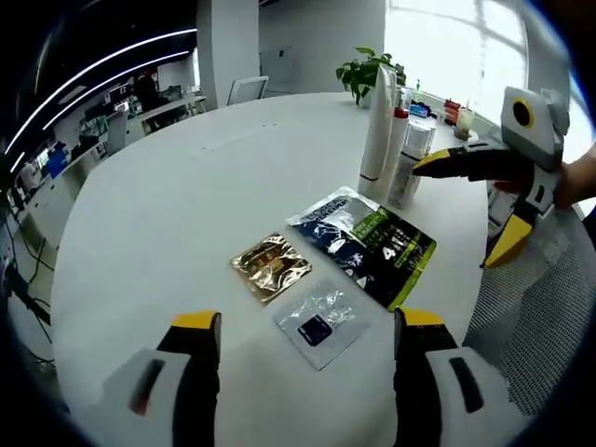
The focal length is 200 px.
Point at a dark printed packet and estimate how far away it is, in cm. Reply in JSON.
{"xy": [382, 250], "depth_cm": 20.7}
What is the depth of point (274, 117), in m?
0.617
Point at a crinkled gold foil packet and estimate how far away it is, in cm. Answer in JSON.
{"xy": [272, 264], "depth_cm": 19.8}
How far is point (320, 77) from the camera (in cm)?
228.4
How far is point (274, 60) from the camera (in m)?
2.487
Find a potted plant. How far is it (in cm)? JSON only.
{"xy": [357, 74], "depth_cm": 72.2}
